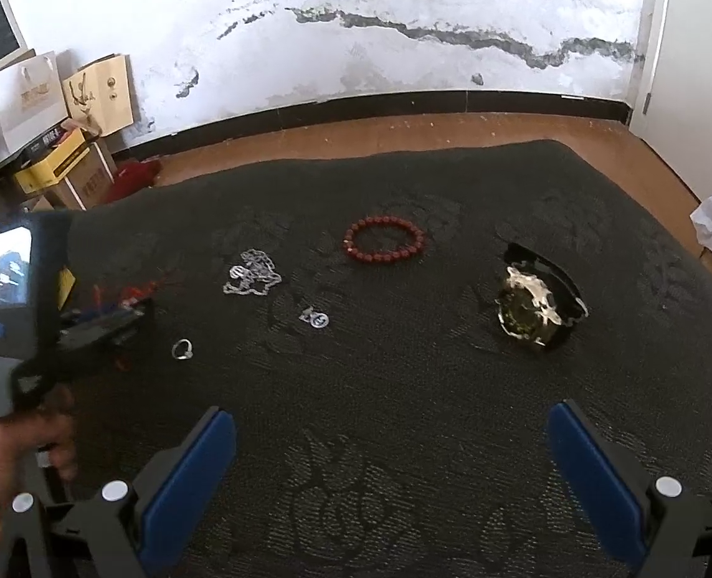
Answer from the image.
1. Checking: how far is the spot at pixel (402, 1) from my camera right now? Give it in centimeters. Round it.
115 cm
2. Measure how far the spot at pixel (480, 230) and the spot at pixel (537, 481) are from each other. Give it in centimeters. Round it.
23 cm
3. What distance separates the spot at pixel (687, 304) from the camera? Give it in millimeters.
248 mm
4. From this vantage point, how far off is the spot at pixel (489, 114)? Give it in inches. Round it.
58 in
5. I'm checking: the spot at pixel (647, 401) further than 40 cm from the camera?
No
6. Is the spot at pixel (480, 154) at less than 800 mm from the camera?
Yes
